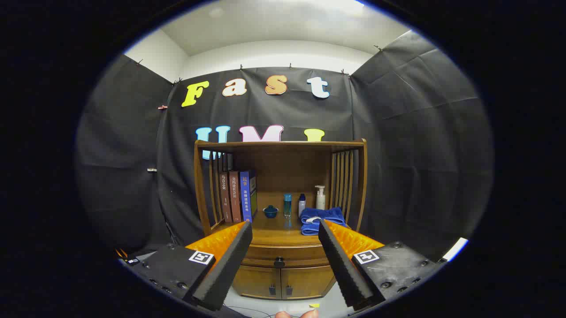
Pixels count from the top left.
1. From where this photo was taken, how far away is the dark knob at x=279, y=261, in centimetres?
38.8
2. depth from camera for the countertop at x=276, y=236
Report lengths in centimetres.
48.0
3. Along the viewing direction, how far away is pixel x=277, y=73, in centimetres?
116.0
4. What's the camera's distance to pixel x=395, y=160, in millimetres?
765
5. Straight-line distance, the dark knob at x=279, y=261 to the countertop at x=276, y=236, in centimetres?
11.6
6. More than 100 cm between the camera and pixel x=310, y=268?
No.
